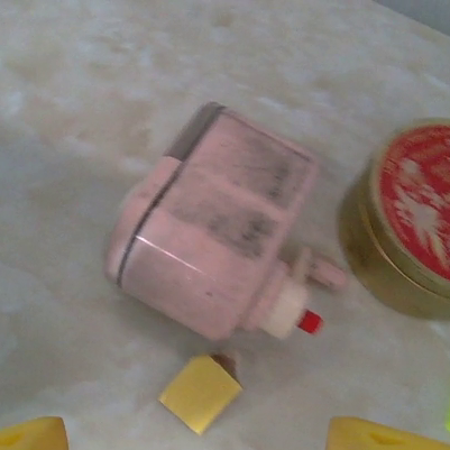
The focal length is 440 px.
In a straight line, is the small yellow block located at (199, 393) more than 6 centimetres from where the gripper's fingertips are? Reply YES or NO. YES
Going by the photo, to move the red-lidded tin located at (448, 213) to where the small yellow block located at (199, 393) is, would you go right or left? left
Using the red-lidded tin located at (448, 213) as the origin, is the small yellow block located at (199, 393) up or down along the image's vertical axis? down
